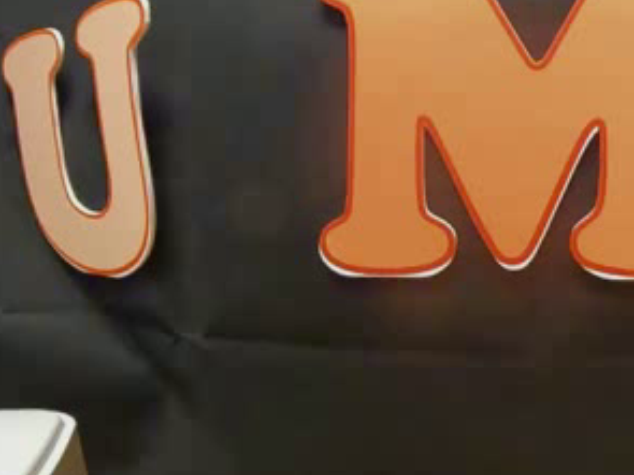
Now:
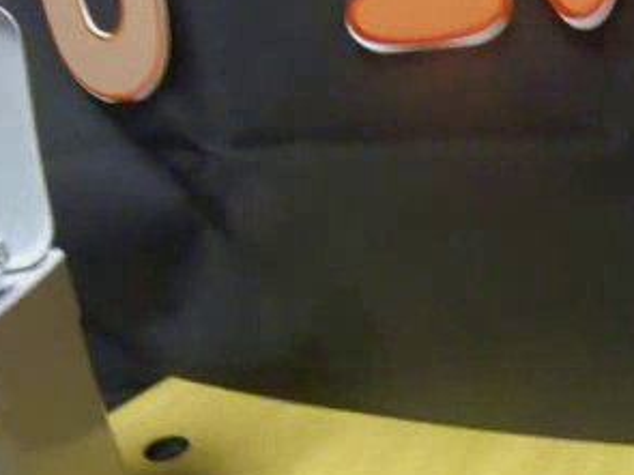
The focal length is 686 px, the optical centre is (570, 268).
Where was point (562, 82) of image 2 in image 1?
[492, 308]
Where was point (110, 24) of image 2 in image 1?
[95, 204]
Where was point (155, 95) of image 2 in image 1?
[133, 276]
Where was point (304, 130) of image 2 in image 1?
[271, 326]
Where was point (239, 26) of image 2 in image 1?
[218, 229]
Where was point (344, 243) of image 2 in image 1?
[301, 423]
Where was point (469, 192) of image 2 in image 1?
[412, 390]
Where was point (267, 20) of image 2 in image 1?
[244, 228]
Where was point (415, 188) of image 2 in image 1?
[366, 383]
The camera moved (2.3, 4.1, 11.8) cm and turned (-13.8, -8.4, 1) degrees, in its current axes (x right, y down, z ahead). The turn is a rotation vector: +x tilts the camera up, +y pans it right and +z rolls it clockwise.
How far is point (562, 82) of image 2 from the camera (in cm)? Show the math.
In image 1: (492, 308)
Lens distortion: too large to triangulate
Estimated depth ~ 43.8 cm
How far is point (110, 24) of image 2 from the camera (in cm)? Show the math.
In image 1: (95, 204)
Lens distortion: too large to triangulate
Estimated depth ~ 48.4 cm
